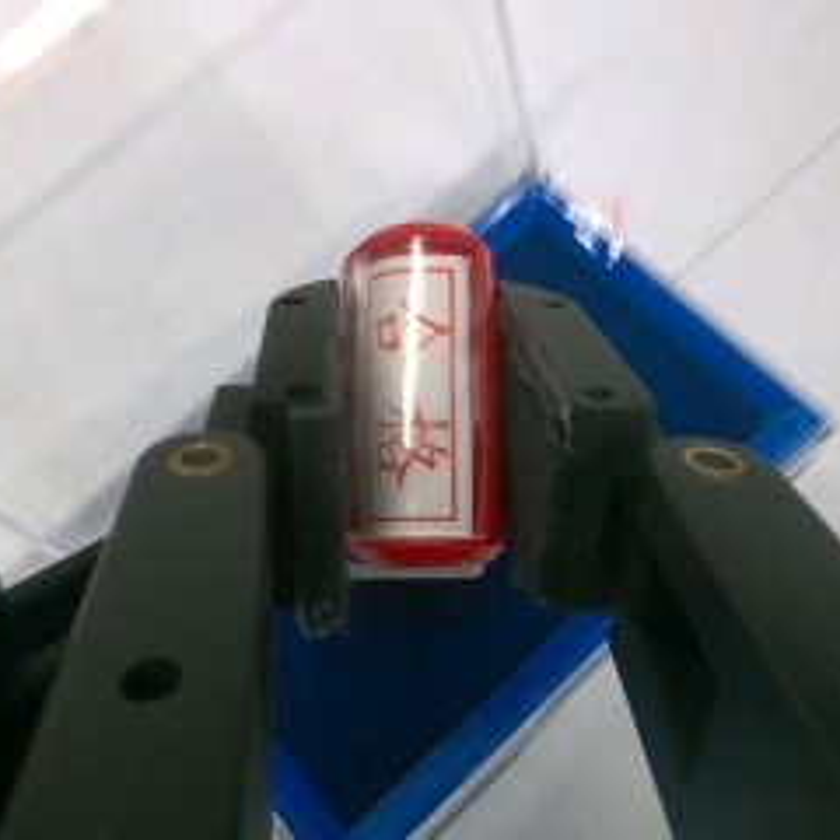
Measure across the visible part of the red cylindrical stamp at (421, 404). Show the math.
True size: about 4.7 cm
Edge pixels: (416, 225), (426, 564)
Size in pixels = sqrt((426 - 416)^2 + (564 - 225)^2) = 339 px
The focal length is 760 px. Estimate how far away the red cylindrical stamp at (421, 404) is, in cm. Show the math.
Distance from the camera = focal length * true size / size in pixels = 760 * 4.7 / 339 = 10.5 cm
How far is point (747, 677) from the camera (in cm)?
5.8
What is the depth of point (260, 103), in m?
0.21
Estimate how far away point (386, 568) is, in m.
0.10
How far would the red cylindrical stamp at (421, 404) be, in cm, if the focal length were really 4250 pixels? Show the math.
Distance from the camera = focal length * true size / size in pixels = 4250 * 4.7 / 339 = 58.9 cm
